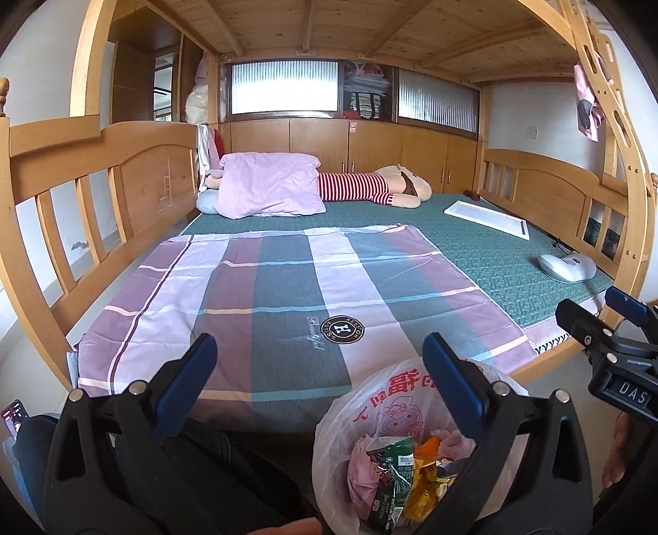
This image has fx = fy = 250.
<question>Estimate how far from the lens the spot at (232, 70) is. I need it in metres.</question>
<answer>1.235 metres</answer>
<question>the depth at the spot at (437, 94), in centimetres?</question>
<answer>137.0 centimetres</answer>
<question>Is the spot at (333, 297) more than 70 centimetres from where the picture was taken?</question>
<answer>no</answer>
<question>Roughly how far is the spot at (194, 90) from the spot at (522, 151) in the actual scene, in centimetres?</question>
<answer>215.8 centimetres</answer>
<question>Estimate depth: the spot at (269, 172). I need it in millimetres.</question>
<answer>1126 millimetres</answer>
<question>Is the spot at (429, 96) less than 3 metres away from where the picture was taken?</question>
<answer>yes</answer>
